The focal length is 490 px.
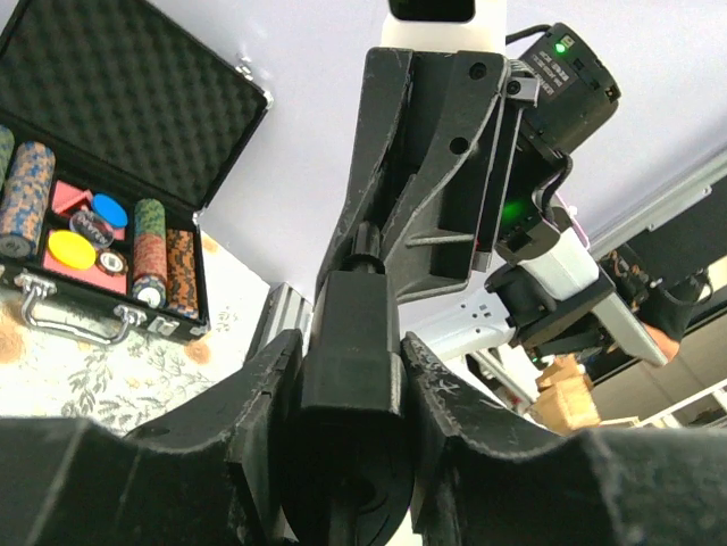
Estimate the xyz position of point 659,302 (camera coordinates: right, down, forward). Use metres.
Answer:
(0.614, 0.060, 1.017)

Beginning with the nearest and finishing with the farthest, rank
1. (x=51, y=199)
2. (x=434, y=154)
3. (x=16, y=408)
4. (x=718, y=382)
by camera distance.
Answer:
1. (x=434, y=154)
2. (x=16, y=408)
3. (x=51, y=199)
4. (x=718, y=382)

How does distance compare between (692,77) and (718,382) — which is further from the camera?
(718,382)

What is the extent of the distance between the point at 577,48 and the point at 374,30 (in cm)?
47.3

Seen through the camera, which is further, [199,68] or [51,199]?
[199,68]

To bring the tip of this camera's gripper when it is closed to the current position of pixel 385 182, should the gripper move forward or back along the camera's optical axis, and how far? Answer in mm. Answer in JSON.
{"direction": "forward", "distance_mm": 54}

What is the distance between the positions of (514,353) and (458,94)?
1.463m

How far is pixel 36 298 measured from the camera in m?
0.459

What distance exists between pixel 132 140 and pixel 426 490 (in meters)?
0.669

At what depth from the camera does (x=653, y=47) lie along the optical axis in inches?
26.27

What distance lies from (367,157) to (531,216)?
16.3 cm

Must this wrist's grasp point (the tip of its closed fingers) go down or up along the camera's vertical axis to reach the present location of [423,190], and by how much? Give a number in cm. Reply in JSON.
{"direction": "up", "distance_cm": 5.2}

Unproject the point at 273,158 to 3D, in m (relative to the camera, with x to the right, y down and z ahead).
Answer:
(-0.142, -0.179, 0.765)

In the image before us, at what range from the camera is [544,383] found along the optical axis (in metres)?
3.437

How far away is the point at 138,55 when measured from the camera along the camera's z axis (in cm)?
59.7

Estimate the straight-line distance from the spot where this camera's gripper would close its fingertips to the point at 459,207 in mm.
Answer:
99

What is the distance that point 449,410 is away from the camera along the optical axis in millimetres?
86

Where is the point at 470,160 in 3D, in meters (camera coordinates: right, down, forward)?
(0.047, -0.049, 0.214)

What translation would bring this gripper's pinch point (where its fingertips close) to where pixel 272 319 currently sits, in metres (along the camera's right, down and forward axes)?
(-0.141, 0.053, 0.628)

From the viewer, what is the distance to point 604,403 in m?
4.510

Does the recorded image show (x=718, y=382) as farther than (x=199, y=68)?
Yes

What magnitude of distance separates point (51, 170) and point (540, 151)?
53.8 cm

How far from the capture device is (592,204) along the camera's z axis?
0.792 m

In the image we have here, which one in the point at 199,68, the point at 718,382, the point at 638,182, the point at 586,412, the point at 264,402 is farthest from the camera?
the point at 718,382

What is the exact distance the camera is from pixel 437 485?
82 mm

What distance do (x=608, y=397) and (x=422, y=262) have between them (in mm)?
4989

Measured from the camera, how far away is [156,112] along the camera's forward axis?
2.096ft
